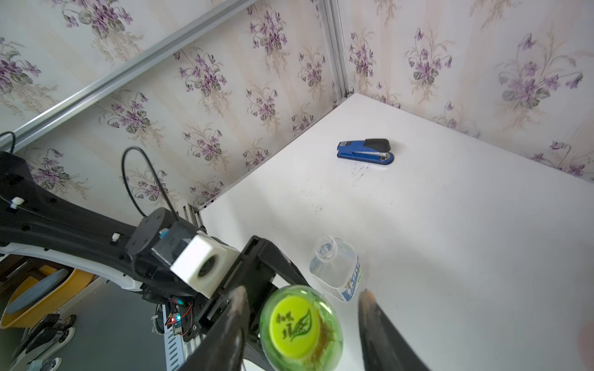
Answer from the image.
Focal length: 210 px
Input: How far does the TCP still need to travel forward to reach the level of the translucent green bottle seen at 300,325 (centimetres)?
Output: 0.9 centimetres
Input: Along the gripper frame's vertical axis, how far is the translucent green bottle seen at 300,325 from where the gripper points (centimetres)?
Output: down 3.0 centimetres
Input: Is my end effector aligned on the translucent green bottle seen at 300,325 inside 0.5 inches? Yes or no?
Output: no
